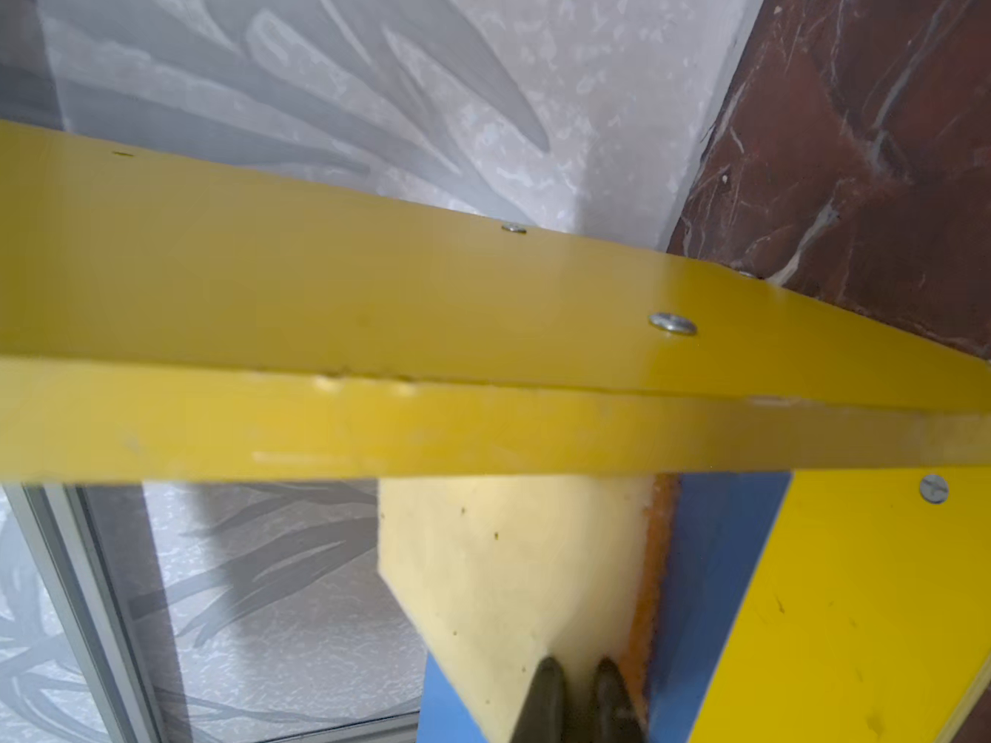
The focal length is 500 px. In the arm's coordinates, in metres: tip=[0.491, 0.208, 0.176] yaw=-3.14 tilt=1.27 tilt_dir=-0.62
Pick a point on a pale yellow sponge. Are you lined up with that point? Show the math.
Pale yellow sponge: pixel (515, 564)
Going straight down, the gripper lands at: (662, 664)
Gap right in the picture: about -0.005 m
Gap up in the picture: about 0.020 m
Picture right, in the arm's axes = (cos(yaw), sin(yaw)) = (cos(-3.14), sin(-3.14)) = (-1.000, -0.002)
Picture up, in the arm's axes = (-sin(yaw), cos(yaw)) = (0.002, -1.000)
Move = gap right * picture right + gap up * picture up = -0.005 * (-1.000, -0.002) + 0.020 * (0.002, -1.000) = (0.005, -0.020) m
New position = tip + move = (0.491, 0.208) + (0.005, -0.020) = (0.496, 0.188) m
Length of the move = sqrt(0.005^2 + (-0.020)^2) = 0.021 m
Lined up (within 0.02 m)? 0.021 >= 0.02, so no
